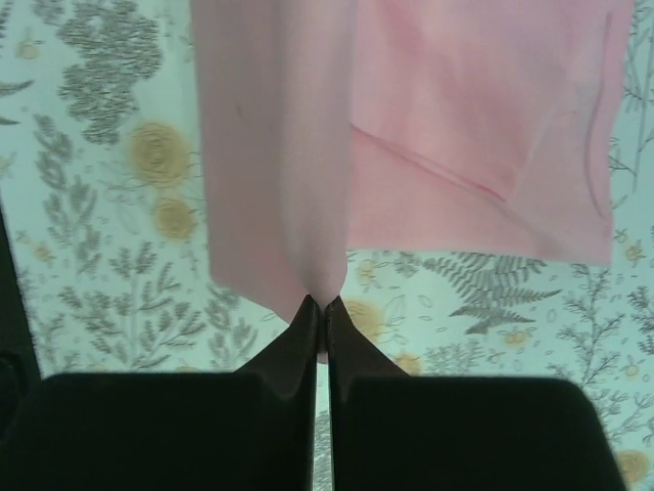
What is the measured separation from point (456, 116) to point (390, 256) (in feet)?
0.316

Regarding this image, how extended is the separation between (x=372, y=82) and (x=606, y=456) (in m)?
0.232

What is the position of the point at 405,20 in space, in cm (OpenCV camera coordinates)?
(4.3, -12.8, 22.2)

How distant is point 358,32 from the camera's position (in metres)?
0.223

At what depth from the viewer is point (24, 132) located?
0.249 metres

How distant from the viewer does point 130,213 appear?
0.264 metres

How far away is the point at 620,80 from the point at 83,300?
1.234 ft

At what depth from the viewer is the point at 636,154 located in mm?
247

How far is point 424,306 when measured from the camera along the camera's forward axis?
28.3cm

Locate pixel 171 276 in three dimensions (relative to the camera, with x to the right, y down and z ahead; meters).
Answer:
(-0.109, 0.018, 0.279)

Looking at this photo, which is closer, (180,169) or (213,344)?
(180,169)

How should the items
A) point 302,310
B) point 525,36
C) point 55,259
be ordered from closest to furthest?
point 302,310, point 525,36, point 55,259

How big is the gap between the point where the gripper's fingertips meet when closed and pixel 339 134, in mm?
127

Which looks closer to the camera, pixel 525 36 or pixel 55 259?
pixel 525 36

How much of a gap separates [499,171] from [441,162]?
0.036m

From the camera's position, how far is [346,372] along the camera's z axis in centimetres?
7.8

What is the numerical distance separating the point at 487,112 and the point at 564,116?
46mm

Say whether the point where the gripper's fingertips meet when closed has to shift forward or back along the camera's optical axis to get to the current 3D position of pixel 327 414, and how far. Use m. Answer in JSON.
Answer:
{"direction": "back", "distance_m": 0.103}

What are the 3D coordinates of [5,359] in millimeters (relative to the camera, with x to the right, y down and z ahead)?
(-245, 83, 302)

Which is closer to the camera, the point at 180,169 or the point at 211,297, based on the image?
the point at 180,169

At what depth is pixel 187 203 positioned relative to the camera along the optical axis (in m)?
0.262

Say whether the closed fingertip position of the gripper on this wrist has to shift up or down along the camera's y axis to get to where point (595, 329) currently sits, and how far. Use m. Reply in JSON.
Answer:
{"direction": "down", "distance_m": 0.038}

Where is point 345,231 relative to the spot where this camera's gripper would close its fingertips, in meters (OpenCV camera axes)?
(0.013, -0.031, 0.113)

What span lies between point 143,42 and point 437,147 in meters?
0.184

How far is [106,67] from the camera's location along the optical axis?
9.28 inches

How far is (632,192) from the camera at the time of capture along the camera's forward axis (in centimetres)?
25.4

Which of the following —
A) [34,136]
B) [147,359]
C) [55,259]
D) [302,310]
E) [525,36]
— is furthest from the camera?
[147,359]
